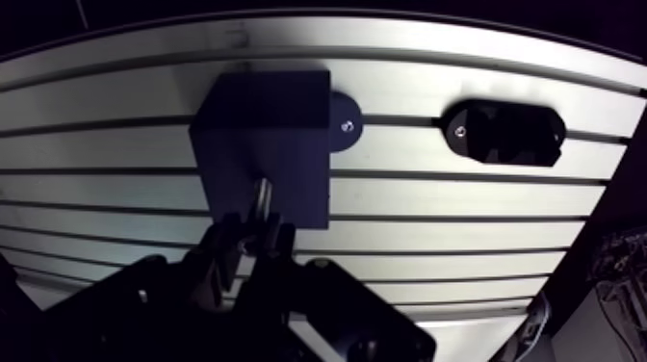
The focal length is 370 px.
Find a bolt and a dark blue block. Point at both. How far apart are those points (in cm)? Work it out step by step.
Bolt: pixel (347, 126), depth ≈ 24.9 cm
Dark blue block: pixel (259, 126), depth ≈ 18.3 cm
Difference across the image ≈ 5.0 cm
Depth difference = 24.9 - 18.3 = 6.6 cm
Total distance = √(difference across the image² + depth difference²) = √(5.0² + 6.6²) = 8.3 cm
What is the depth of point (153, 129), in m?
0.266
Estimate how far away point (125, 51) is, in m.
0.219
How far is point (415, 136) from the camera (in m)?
0.263
